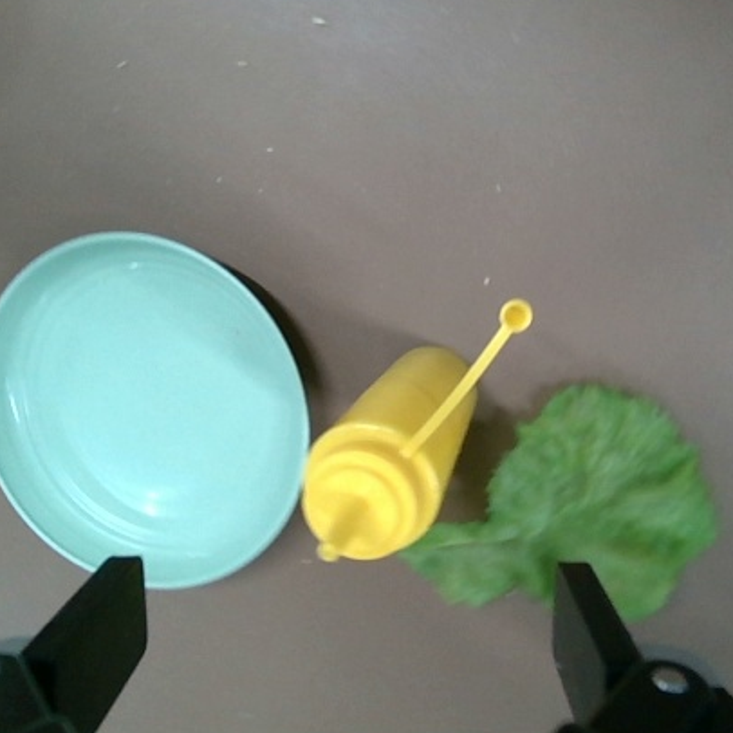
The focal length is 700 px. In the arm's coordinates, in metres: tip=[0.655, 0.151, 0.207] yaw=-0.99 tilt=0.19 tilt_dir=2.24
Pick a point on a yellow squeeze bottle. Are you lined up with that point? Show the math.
Yellow squeeze bottle: at (380, 468)
Going straight down, the gripper lands at: (399, 490)
Gap right in the picture ≈ -0.006 m
Gap up in the picture ≈ 0.006 m
Picture right, in the arm's axes = (cos(yaw), sin(yaw)) = (cos(-0.99), sin(-0.99)) = (0.549, -0.836)
Picture up, in the arm's axes = (-sin(yaw), cos(yaw)) = (0.836, 0.549)
Move = gap right × picture right + gap up × picture up = -0.006 × (0.549, -0.836) + 0.006 × (0.836, 0.549) = (0.002, 0.008) m
Target = tip + move = (0.655, 0.151) + (0.002, 0.008) = (0.657, 0.159) m
Distance to move = √(0.002² + 0.008²) = 0.008 m
Lined up (within 0.02 m)? 0.008 < 0.02, so yes
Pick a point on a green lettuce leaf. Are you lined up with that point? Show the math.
Green lettuce leaf: at (600, 486)
Going straight down, the gripper lands at: (399, 490)
Gap right in the picture ≈ 0.075 m
Gap up in the picture ≈ -0.046 m
Picture right, in the arm's axes = (cos(yaw), sin(yaw)) = (cos(-0.99), sin(-0.99)) = (0.549, -0.836)
Picture up, in the arm's axes = (-sin(yaw), cos(yaw)) = (0.836, 0.549)
Move = gap right × picture right + gap up × picture up = 0.075 × (0.549, -0.836) + (-0.046) × (0.836, 0.549) = (0.003, -0.088) m
Target = tip + move = (0.655, 0.151) + (0.003, -0.088) = (0.658, 0.063) m
Distance to move = √(0.003² + (-0.088)²) = 0.088 m
Lined up (within 0.02 m)? 0.088 ≥ 0.02, so no
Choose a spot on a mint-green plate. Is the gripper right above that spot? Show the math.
Mint-green plate: at (141, 417)
Going straight down, the gripper lands at: (399, 490)
Gap right in the picture ≈ -0.175 m
Gap up in the picture ≈ -0.022 m, ignoring height (the point only appears above the landing spot because of the viewpoint)
Picture right, in the arm's axes = (cos(yaw), sin(yaw)) = (cos(-0.99), sin(-0.99)) = (0.549, -0.836)
Picture up, in the arm's axes = (-sin(yaw), cos(yaw)) = (0.836, 0.549)
Move = gap right × picture right + gap up × picture up = -0.175 × (0.549, -0.836) + (-0.022) × (0.836, 0.549) = (-0.114, 0.134) m
Target = tip + move = (0.655, 0.151) + (-0.114, 0.134) = (0.541, 0.285) m
Distance to move = √((-0.114)² + 0.134²) = 0.176 m
Lined up (within 0.02 m)? 0.176 ≥ 0.02, so no
